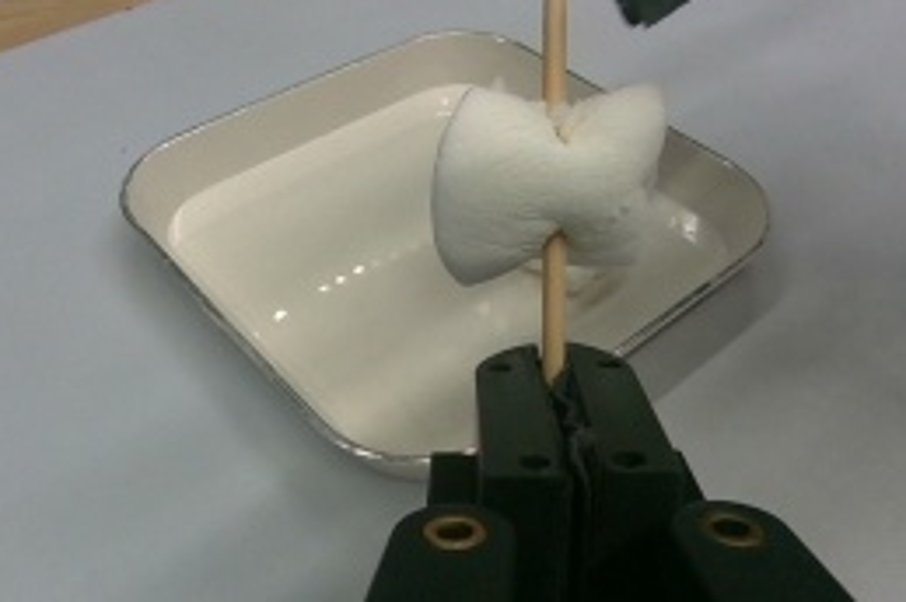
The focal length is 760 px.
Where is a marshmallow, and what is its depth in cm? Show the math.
Position in the image: (540, 173)
Opposite edges: (435, 187), (648, 187)
Size in pixels = 648 - 435 = 213 px
Real size ≈ 3.5 cm
Distance from the camera = focal length × real size / size in pixels = 760 × 3.5 / 213 = 12.5 cm
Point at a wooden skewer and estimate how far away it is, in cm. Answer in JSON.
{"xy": [550, 253], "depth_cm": 12.2}
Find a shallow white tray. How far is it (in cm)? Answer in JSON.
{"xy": [278, 201], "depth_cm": 24.4}
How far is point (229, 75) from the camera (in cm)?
29.4
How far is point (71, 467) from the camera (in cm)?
18.5
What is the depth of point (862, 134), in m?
0.275
